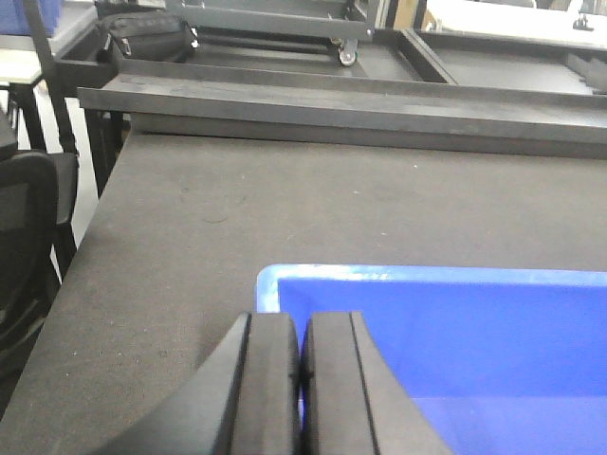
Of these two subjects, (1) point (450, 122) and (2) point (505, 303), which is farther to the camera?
(1) point (450, 122)

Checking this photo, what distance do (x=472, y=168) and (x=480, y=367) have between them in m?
0.524

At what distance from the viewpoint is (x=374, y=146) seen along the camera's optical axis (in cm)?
95.9

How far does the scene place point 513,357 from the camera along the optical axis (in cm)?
46.5

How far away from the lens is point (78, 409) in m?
0.448

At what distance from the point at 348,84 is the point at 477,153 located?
34.7cm

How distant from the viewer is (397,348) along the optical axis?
449 millimetres

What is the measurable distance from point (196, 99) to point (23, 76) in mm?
588

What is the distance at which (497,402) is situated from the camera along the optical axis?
1.617 ft

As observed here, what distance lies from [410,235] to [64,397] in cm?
50.4

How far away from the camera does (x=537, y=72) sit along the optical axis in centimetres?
181.3

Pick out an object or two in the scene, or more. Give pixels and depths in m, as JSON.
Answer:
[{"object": "dark rail", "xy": [341, 109], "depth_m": 0.903}]

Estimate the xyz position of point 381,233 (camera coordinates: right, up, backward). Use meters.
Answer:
(0.137, -0.042, -0.722)

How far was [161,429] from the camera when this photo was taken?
70 mm

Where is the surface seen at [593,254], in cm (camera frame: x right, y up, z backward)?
(46.1, -7.4, -72.5)

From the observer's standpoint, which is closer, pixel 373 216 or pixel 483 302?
pixel 483 302

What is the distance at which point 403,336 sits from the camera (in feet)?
1.444

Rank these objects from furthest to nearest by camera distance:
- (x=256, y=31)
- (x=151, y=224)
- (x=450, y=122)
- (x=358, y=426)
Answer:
(x=256, y=31)
(x=450, y=122)
(x=151, y=224)
(x=358, y=426)
